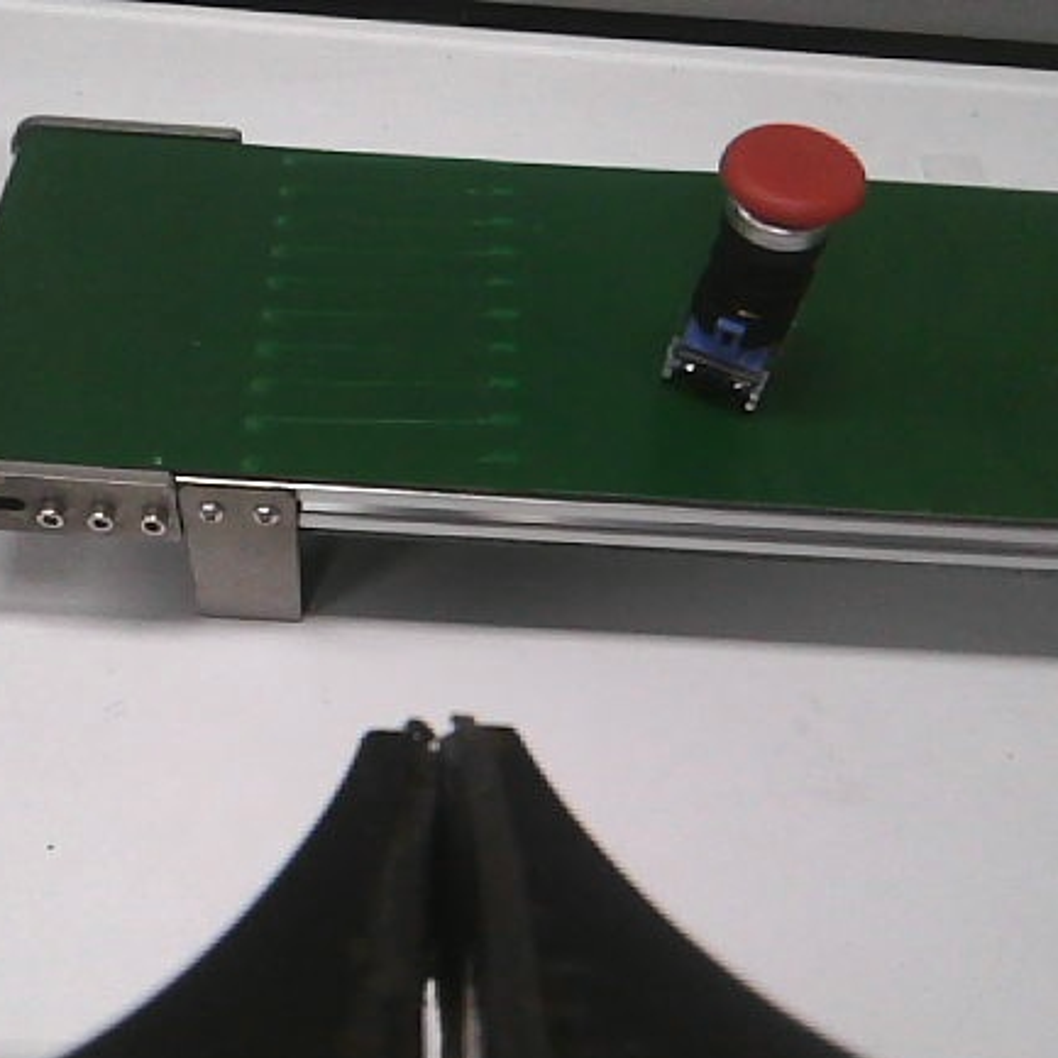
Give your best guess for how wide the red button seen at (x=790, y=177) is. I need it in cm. 3.6
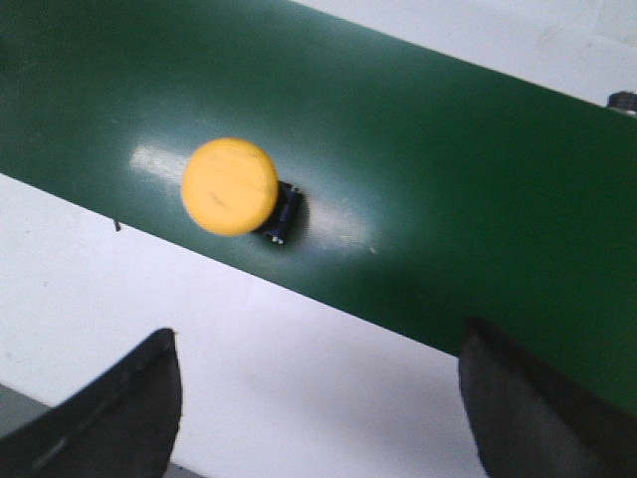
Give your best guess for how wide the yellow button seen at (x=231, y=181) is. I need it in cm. 3.7
